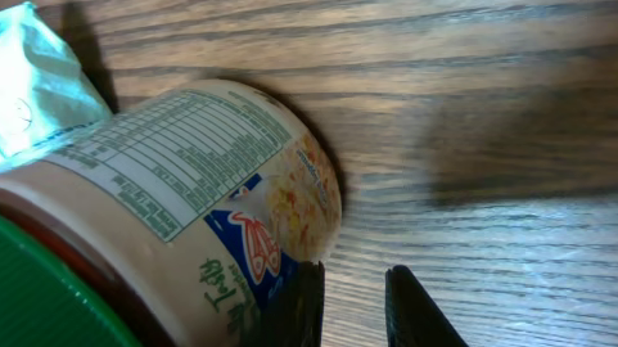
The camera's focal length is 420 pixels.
Query: Going by the picture from the wrist, should the gripper shift up or shift down to point at the teal packet?
Result: To line up on the teal packet, the camera view shows the gripper should go up.
Query: how far in front of the tool tip is the teal packet, along the approach
Result: To be level with the teal packet, the gripper must still advance 4.4 centimetres.
Query: Lateral offset direction of the green-lidded jar seen at (31, 318) relative to the TCP: left or right?
Result: In this image, the green-lidded jar seen at (31, 318) sits on the gripper's left.
Query: Relative to the hand, does the teal packet fall on the left or right?
Result: In the photo, the teal packet is found to the left of the gripper.
Query: depth of the green-lidded jar seen at (31, 318)
Result: The green-lidded jar seen at (31, 318) appears at a camera distance of 6.1 centimetres.
